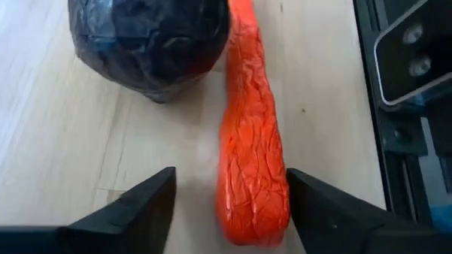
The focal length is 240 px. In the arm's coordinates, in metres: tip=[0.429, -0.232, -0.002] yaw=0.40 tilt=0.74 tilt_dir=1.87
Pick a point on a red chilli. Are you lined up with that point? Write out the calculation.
Red chilli: pixel (253, 151)
Spot straight below the gripper: (235, 180)
Offset right in the picture: about 0.003 m
Offset up in the picture: about 0.007 m
Picture right, in the arm's axes = (cos(yaw), sin(yaw)) = (cos(0.40), sin(0.40)) = (0.921, 0.389)
Picture up, in the arm's axes = (-sin(yaw), cos(yaw)) = (-0.389, 0.921)
Move = offset right * picture right + offset up * picture up = 0.003 * (0.921, 0.389) + 0.007 * (-0.389, 0.921) = (0.000, 0.008) m
Target = tip + move = (0.429, -0.232) + (0.000, 0.008) = (0.429, -0.224) m
Length of the move = sqrt(0.000^2 + 0.008^2) = 0.008 m
Lined up (within 0.02 m)? 0.008 < 0.02, so yes
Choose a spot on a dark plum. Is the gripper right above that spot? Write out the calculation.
Dark plum: pixel (147, 40)
Spot straight below the gripper: (235, 180)
Offset right in the picture: about -0.036 m
Offset up in the picture: about 0.034 m
Picture right, in the arm's axes = (cos(yaw), sin(yaw)) = (cos(0.40), sin(0.40)) = (0.921, 0.389)
Picture up, in the arm's axes = (-sin(yaw), cos(yaw)) = (-0.389, 0.921)
Move = offset right * picture right + offset up * picture up = -0.036 * (0.921, 0.389) + 0.034 * (-0.389, 0.921) = (-0.046, 0.017) m
Target = tip + move = (0.429, -0.232) + (-0.046, 0.017) = (0.383, -0.215) m
Length of the move = sqrt((-0.046)^2 + 0.017^2) = 0.049 m
Lined up (within 0.02 m)? 0.049 >= 0.02, so no
